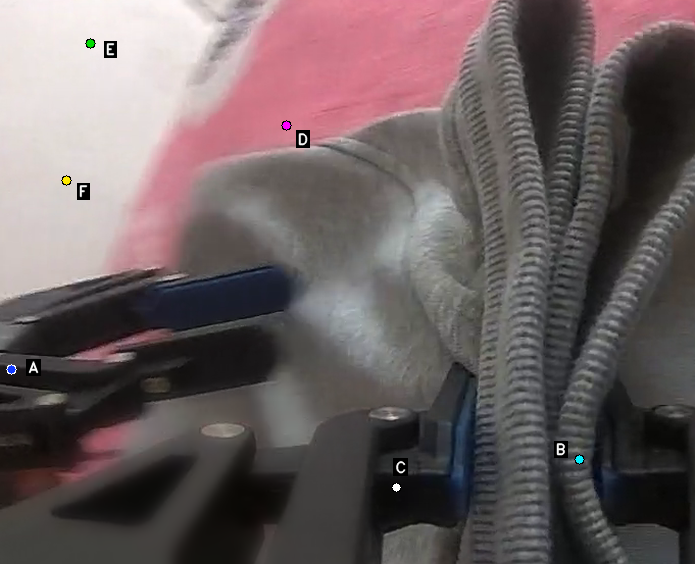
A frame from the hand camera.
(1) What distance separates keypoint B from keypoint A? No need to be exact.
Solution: 18 centimetres
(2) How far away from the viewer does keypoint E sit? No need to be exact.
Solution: 121 centimetres
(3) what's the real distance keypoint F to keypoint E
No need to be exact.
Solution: 23 centimetres
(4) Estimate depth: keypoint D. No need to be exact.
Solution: 47 centimetres
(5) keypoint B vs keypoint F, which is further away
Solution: Keypoint F
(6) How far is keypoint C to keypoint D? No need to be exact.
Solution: 40 centimetres
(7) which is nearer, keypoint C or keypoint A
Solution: Keypoint C
